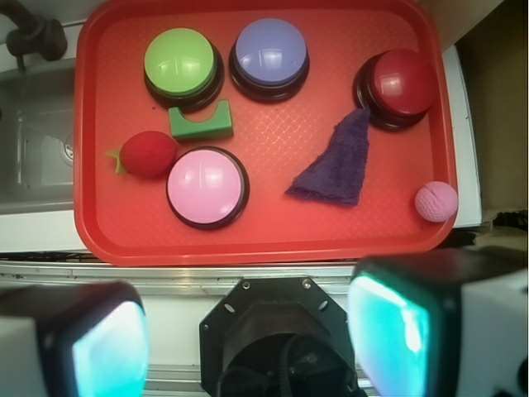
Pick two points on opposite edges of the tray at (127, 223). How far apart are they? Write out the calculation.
Real span ≈ 40.7 cm
Opposite edges: (75, 133), (451, 133)
Span in the image = 451 - 75 = 376 px
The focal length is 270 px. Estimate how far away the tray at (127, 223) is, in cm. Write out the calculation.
Depth = focal length · real span / span in the image = 270 · 40.7 / 376 = 29.2 cm
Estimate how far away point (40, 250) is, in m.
0.29
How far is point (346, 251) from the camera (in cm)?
28.2
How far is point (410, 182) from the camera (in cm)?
29.5
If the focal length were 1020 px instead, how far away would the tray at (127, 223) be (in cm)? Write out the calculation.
Depth = focal length · real span / span in the image = 1020 · 40.7 / 376 = 110.4 cm
